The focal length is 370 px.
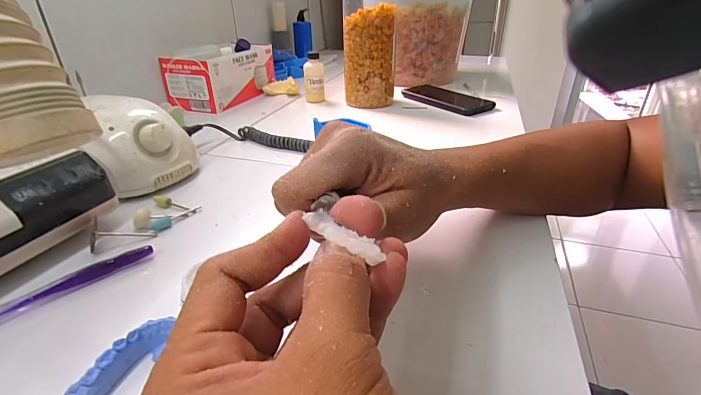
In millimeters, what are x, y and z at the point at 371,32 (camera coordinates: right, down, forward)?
(33, -260, 583)

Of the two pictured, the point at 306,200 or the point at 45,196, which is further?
the point at 45,196

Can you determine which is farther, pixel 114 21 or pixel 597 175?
pixel 114 21

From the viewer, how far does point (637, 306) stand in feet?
6.533

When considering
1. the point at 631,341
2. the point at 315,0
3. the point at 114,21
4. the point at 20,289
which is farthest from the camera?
the point at 631,341

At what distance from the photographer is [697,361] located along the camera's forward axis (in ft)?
4.883

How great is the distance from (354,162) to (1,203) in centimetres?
25.1

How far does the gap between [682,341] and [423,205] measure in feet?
6.396

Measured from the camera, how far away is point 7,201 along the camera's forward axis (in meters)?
0.259

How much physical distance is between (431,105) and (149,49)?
1.932 feet

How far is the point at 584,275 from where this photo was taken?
2201 mm

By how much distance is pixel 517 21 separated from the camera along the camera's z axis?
171.1cm

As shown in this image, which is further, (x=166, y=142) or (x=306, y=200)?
(x=166, y=142)

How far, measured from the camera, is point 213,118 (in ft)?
2.072

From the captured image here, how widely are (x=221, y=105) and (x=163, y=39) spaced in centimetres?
27.3

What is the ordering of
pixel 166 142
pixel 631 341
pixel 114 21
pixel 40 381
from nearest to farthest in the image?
pixel 40 381, pixel 166 142, pixel 114 21, pixel 631 341

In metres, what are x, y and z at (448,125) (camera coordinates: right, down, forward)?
(0.152, -0.110, 0.570)

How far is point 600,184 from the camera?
33.4 cm

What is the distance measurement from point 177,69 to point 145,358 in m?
0.528

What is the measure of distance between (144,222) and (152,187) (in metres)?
0.060

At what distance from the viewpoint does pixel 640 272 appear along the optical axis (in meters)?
2.094

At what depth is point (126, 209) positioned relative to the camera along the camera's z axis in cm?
35.8

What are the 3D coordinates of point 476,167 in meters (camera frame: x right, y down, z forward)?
(0.090, -0.022, 0.265)
